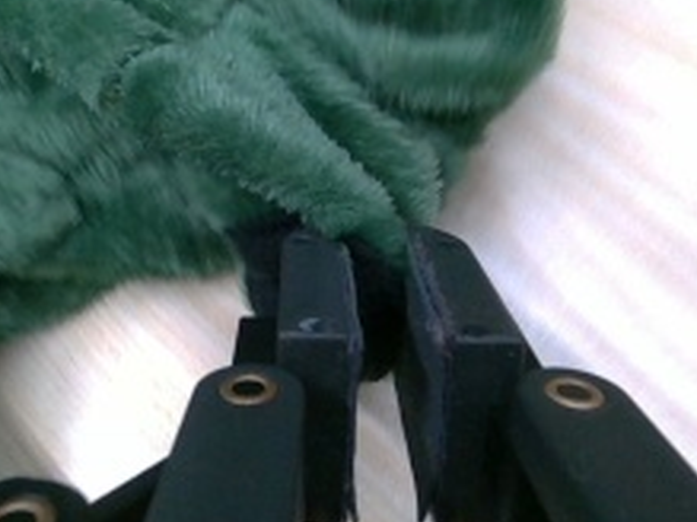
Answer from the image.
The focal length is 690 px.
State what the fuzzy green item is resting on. A pale, wood-look surface.
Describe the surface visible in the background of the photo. It is a light, whitish surface with a faint wood-grain look.
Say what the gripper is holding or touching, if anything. The gripper is pinching a fold of fuzzy green fabric.
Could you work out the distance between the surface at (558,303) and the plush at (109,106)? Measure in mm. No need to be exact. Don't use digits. Eighty-nine millimetres.
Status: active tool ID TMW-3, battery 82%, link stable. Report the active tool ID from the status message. TMW-3
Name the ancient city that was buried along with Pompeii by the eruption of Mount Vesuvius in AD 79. Herculaneum was buried along with Pompeii.
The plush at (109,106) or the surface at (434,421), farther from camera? The plush at (109,106).
